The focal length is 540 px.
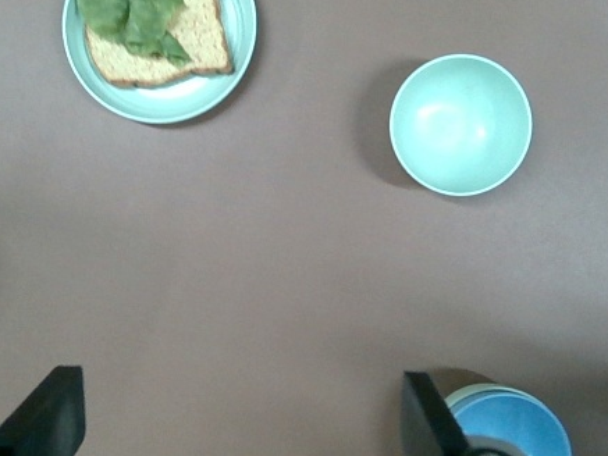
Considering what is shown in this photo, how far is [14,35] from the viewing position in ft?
1.799

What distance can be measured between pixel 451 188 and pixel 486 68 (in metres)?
0.120

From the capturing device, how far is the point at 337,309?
0.580 m

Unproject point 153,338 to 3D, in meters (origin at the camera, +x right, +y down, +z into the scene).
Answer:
(-0.162, 0.118, 0.578)

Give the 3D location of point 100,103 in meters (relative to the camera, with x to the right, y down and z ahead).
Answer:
(-0.217, -0.133, 0.557)

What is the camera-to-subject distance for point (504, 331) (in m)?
0.586

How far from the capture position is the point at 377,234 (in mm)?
575

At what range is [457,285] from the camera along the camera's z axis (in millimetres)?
581

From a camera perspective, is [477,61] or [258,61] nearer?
[477,61]

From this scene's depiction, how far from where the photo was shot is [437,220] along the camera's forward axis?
575mm

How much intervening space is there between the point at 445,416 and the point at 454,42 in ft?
1.668

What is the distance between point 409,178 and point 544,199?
0.470ft

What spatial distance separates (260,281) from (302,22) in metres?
0.276

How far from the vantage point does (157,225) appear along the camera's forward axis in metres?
0.569

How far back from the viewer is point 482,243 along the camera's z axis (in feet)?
1.897

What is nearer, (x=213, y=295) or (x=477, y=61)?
(x=477, y=61)

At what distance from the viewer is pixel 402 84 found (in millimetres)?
562

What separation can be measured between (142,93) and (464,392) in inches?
17.53

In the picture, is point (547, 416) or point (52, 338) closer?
point (547, 416)

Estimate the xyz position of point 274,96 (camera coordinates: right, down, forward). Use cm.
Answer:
(-3.1, -13.9, 56.1)

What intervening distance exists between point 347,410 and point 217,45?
0.406m
